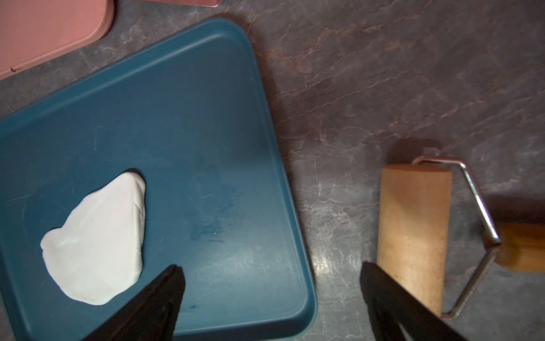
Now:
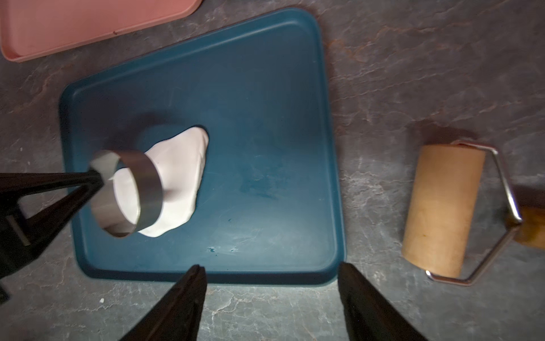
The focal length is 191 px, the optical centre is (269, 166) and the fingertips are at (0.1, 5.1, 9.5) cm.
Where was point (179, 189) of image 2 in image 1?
[118, 248]
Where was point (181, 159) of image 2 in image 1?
[115, 212]
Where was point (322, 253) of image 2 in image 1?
[292, 297]
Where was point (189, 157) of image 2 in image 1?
[124, 209]
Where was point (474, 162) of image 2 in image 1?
[440, 186]
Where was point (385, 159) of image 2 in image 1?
[346, 182]
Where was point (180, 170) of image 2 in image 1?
[117, 225]
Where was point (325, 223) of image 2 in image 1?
[290, 263]
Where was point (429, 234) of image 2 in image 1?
[402, 274]
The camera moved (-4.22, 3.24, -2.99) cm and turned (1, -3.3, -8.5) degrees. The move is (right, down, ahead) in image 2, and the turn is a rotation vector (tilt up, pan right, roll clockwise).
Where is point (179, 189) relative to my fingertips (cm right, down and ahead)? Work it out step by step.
Same point in image 1: (118, 248)
Lens distortion: small
With the camera's turn undone = (118, 248) rotated by (-1, 3.3, 8.5) degrees = (124, 227)
Parallax in x = 124 - 179 = -55 px
Pixels from centre = 124 - 269 = -145 px
Depth = (focal length * move right - pixels from centre * move ahead) / parallax = (191 * (-4.22) - (-145) * (-2.99)) / (-55) = (-806.02 - 433.55) / (-55) = -1239.57 / (-55) = 22.5 cm
Right of the camera ≈ -10.6 cm
Down from the camera ≈ 2.5 cm
From the fingertips = (right, down, depth) - fingertips = (-10.6, 2.5, 22.5) - (0.1, 5.1, 9.5) = (-10.7, -2.6, 13.0) cm
If I closed now, would that point be between the fingertips? no
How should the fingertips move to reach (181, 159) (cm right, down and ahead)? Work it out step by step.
Same point in image 1: (115, 212)
Lens distortion: small
With the camera's turn undone = (115, 212) rotated by (-1, 3.3, 8.5) degrees = (127, 192)
Parallax in x = 127 - 181 = -54 px
Pixels from centre = 127 - 269 = -142 px
Depth = (focal length * move right - pixels from centre * move ahead) / parallax = (191 * (-4.22) - (-142) * (-2.99)) / (-54) = (-806.02 - 424.58) / (-54) = -1230.6 / (-54) = 22.8 cm
Right of the camera = (x - centre x) * depth / focal length = (181 - 269) * 22.8 / 191 = -10.5 cm
Down from the camera = (y - centre y) * depth / focal length = (159 - 166) * 22.8 / 191 = -0.8 cm
From the fingertips = (right, down, depth) - fingertips = (-10.5, -0.8, 22.8) - (0.1, 5.1, 9.5) = (-10.6, -5.9, 13.3) cm
If I closed now, would that point be between the fingertips? no
